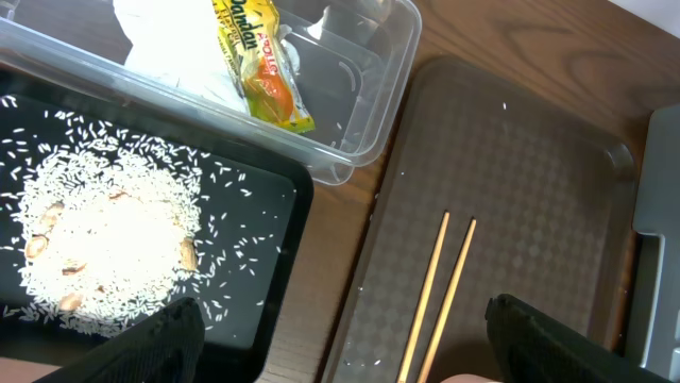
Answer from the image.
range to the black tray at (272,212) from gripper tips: 22.7 centimetres
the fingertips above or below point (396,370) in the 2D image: above
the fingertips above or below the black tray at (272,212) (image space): below
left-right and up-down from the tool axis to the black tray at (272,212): left: 6.3 centimetres; down: 8.2 centimetres
